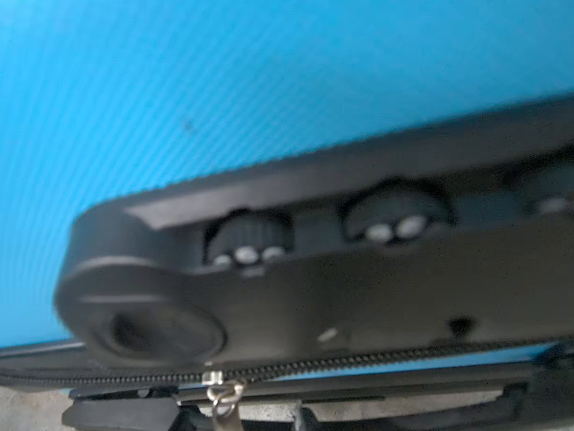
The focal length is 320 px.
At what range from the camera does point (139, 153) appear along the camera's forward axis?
42 millimetres

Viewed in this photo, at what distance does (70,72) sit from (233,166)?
0.02 metres

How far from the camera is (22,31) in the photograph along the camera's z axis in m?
0.03

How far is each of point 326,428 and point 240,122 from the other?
0.316 ft

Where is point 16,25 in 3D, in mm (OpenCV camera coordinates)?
(-31, -20, 33)

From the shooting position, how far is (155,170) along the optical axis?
0.145ft

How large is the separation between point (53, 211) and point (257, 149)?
1.40 inches

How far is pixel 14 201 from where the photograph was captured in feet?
0.15

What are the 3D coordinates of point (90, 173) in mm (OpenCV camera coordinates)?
(-29, -6, 43)

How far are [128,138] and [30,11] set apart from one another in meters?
0.02

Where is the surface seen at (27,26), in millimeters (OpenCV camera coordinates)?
(-29, -20, 34)

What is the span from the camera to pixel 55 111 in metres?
0.04

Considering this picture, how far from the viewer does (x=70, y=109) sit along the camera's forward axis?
3.8 cm

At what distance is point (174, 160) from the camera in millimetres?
43

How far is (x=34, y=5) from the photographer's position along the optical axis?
0.03 metres

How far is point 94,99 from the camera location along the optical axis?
3.8 centimetres
